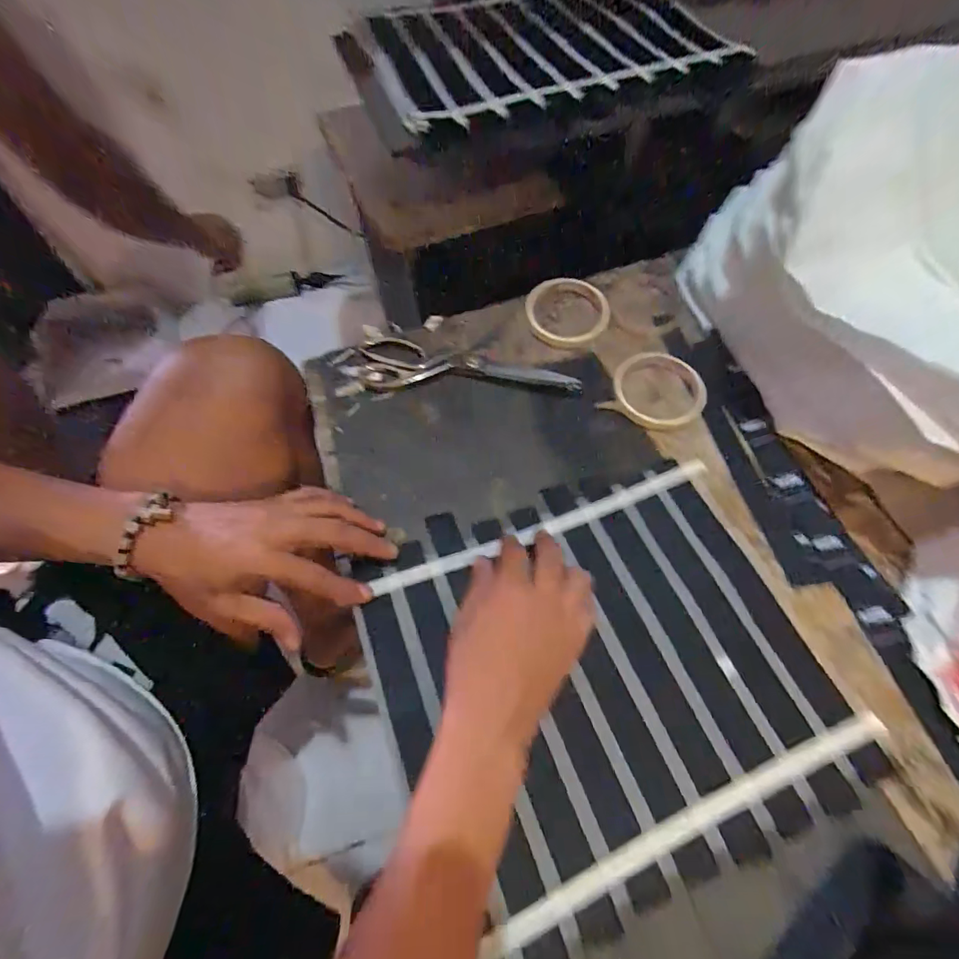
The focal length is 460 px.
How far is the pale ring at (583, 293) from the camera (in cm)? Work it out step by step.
Opposite edges: (525, 313), (611, 313)
Real span parallel to the image plane ≈ 9.6 cm
Span in pixels = 611 − 525 = 86 px
Distance from the camera = focal length × real span / span in pixels = 460 × 9.6 / 86 = 51.3 cm
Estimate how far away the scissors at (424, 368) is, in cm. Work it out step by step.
Opposite edges: (355, 378), (578, 379)
Real span parallel to the image plane ≈ 23.4 cm
Span in pixels = √((578 − 355)² + (379 − 378)²) = 223 px
Distance from the camera = focal length × real span / span in pixels = 460 × 23.4 / 223 = 48.3 cm
